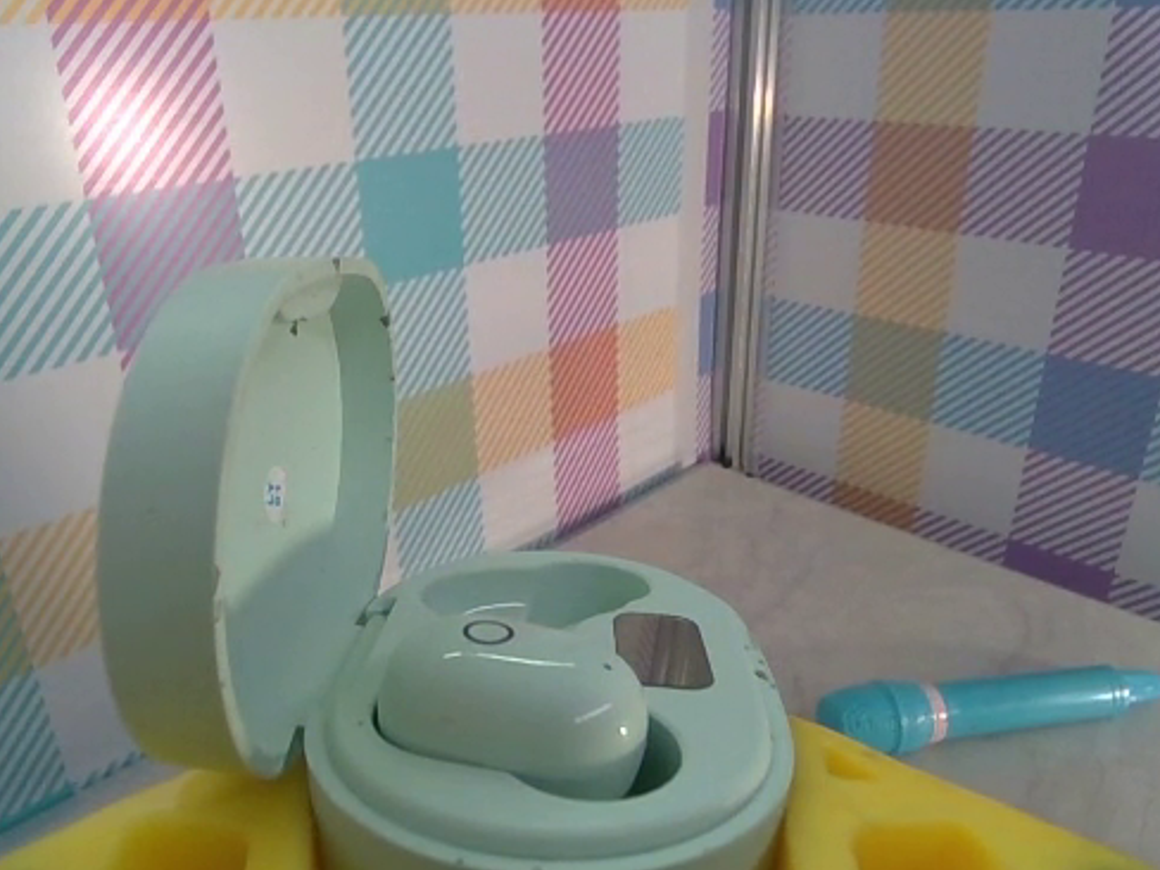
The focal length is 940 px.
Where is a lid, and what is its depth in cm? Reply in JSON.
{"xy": [191, 552], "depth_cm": 5.7}
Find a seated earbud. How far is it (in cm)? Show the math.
Position in the image: (536, 702)
Opposite edges: (390, 661), (646, 734)
Span in pixels = √((646 - 390)² + (734 - 661)²) = 266 px
Real span ≈ 2.0 cm
Depth = focal length · real span / span in pixels = 940 · 2.0 / 266 = 7.1 cm
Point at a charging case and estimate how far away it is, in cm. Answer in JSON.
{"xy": [250, 635], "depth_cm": 8.0}
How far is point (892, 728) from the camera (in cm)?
55.2
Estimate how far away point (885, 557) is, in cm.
79.0
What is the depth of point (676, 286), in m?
0.903
